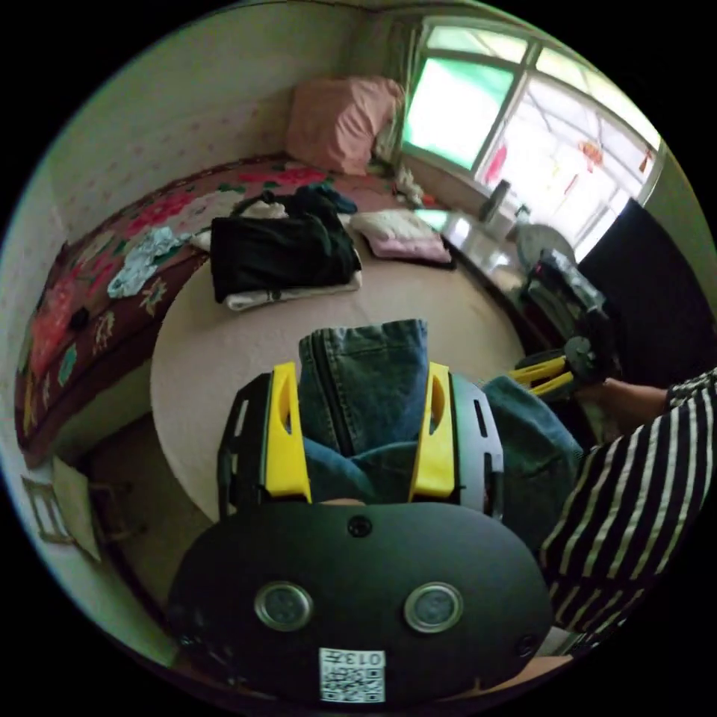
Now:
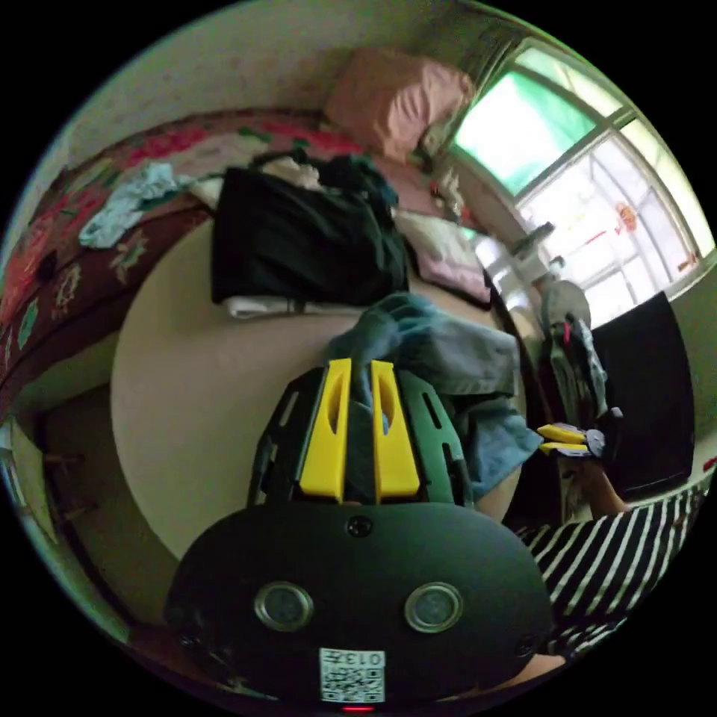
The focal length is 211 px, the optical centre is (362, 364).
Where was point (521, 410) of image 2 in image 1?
[513, 347]
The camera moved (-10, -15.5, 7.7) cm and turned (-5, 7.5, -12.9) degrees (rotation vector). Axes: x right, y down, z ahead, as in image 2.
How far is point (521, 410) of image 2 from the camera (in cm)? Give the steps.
Match in image 1: (513, 347)
Lens distortion: too large to triangulate
Depth ≈ 56.2 cm
